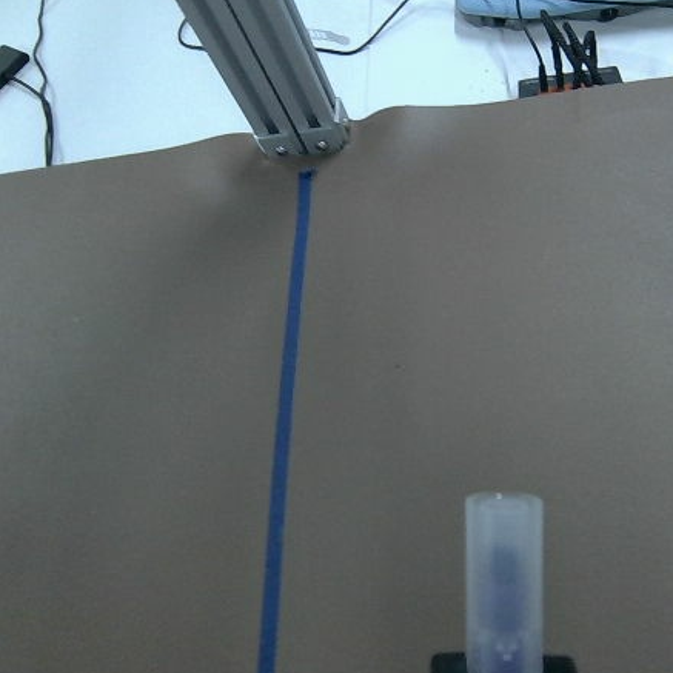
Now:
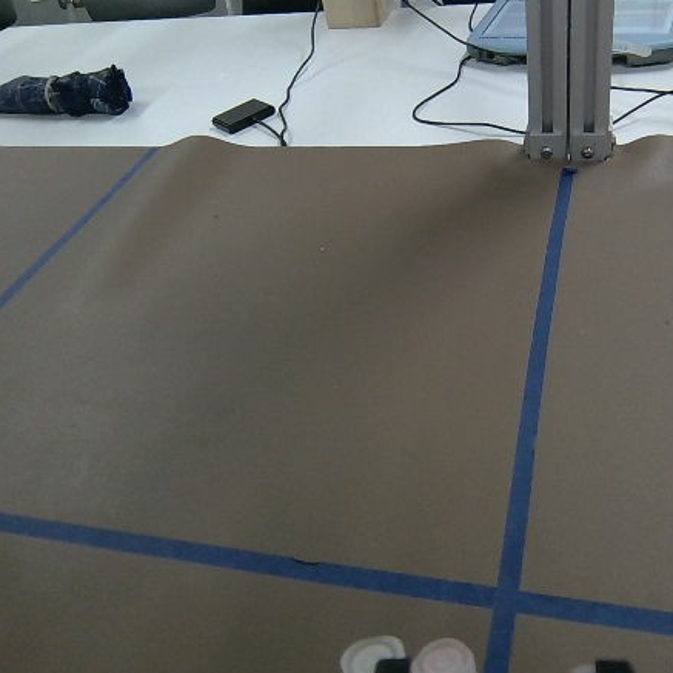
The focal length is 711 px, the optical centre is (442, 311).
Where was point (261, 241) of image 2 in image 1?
[13, 317]
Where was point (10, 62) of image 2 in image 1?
out of view
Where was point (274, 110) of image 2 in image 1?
[28, 57]
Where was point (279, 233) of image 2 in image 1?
[30, 302]
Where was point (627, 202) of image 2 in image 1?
[364, 206]
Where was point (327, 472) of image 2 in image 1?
[106, 593]
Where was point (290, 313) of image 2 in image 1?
[53, 411]
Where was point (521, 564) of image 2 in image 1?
[270, 660]
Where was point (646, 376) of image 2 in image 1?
[374, 435]
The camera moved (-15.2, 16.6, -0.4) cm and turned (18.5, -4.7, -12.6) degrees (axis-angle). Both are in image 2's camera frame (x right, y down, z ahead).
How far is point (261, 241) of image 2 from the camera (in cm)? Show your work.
In image 1: (13, 317)
Lens distortion: small
Corrected for the turn = (13, 317) rotated by (-18.5, 4.7, 12.6) degrees = (60, 458)
Parallax in y = 458 - 241 = 217 px
Pixels from centre = 458 - 311 = 147 px
Depth = (focal length * move down - pixels from centre * move ahead) / parallax = (711 * 16.6 - 147 * (-0.4)) / 217 = (11802.6 - (-58.8)) / 217 = 11861.4 / 217 = 54.7 cm
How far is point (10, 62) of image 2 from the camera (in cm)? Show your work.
In image 1: out of view, so can't triangulate
Depth ~ 126.4 cm
